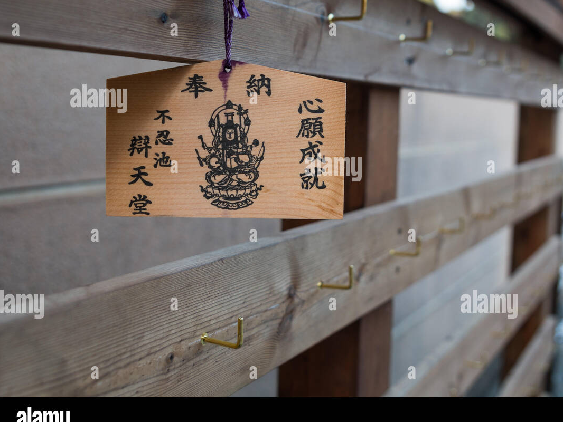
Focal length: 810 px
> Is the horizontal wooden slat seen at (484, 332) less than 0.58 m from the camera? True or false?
False
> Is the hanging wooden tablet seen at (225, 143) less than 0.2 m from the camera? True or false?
False
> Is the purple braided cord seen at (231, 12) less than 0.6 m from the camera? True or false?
True
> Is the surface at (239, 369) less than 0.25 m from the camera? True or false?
False
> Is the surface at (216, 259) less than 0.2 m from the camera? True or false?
False
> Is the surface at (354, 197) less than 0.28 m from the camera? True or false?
False
